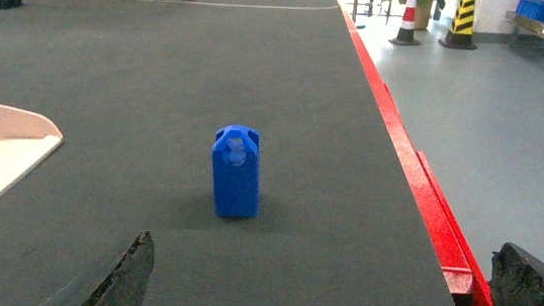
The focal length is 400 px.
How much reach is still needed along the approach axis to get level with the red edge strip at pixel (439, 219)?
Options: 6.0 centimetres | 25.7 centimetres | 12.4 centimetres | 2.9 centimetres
25.7 centimetres
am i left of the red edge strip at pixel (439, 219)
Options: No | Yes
Yes
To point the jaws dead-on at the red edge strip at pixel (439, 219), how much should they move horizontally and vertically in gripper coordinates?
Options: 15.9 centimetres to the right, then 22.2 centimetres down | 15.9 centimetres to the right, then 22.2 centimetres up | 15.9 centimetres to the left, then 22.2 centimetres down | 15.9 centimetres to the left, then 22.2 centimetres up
15.9 centimetres to the right, then 22.2 centimetres down
